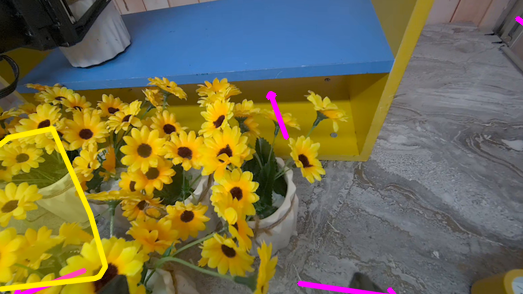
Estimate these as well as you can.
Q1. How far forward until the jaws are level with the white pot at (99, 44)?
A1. Still 27.9 cm.

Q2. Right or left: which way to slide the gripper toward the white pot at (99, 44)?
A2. I'd say left.

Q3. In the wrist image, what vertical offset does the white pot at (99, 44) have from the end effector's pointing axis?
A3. The white pot at (99, 44) is 8.2 cm up.

